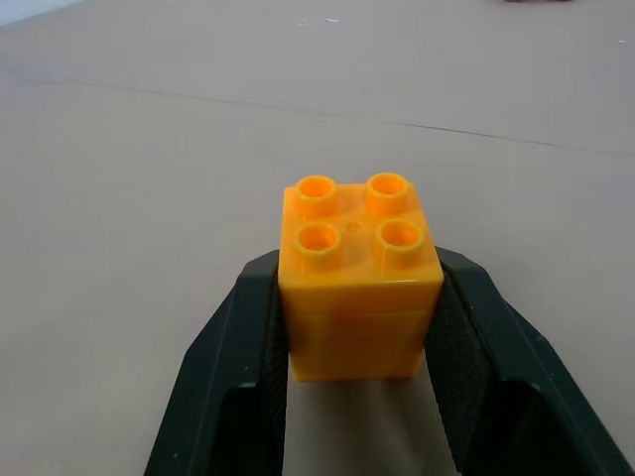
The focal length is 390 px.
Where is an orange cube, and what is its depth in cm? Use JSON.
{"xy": [360, 275], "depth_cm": 7.3}
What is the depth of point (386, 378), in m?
0.091
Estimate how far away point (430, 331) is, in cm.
8.3
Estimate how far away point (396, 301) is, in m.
0.076
